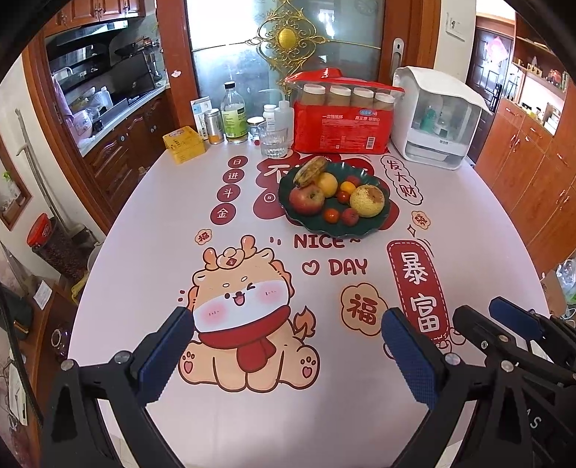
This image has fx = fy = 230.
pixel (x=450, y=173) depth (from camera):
60 cm
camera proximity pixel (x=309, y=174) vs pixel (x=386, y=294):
Pixel (x=386, y=294)
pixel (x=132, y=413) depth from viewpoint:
4 cm
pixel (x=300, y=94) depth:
49 cm
